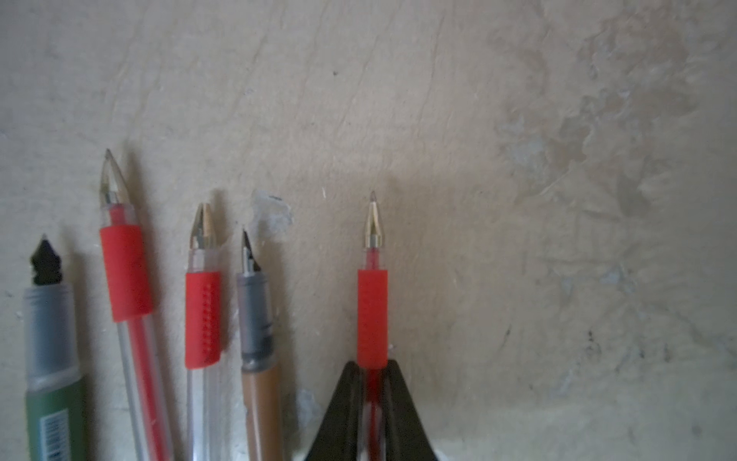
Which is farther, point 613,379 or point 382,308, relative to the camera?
point 613,379

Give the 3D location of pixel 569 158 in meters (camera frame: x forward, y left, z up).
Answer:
(0.113, -0.088, 0.029)

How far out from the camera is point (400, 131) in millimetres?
106

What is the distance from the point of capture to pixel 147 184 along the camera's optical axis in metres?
0.095

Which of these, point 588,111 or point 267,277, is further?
point 588,111

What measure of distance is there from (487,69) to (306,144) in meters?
0.084

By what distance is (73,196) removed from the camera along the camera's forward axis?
9.3 cm

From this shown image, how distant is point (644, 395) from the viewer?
11.0cm

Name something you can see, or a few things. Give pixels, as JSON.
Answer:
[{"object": "red-and-clear pen", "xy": [372, 315]}]

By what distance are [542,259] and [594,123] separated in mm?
63

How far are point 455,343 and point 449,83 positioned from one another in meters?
0.100

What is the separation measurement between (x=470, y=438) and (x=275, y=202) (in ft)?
0.376

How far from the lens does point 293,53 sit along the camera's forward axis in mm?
104

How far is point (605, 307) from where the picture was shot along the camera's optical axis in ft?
0.362

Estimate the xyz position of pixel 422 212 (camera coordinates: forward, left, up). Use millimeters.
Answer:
(105, -23, 7)

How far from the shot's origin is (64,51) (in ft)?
0.315

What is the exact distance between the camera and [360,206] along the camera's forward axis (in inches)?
4.05

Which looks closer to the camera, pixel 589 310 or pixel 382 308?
pixel 382 308
